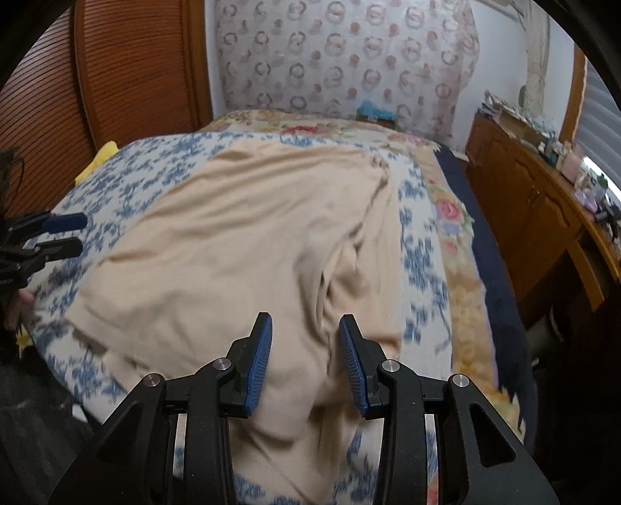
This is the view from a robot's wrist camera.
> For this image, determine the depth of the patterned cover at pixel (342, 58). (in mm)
Roughly 1430 millimeters
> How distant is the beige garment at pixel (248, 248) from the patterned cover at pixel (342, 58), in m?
Roughly 2.06 meters
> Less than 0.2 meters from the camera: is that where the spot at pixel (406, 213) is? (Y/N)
N
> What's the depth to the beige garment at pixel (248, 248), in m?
Roughly 0.19 meters
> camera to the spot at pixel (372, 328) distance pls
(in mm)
Roughly 143 millimeters
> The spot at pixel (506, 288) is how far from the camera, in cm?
Roughly 49 centimeters
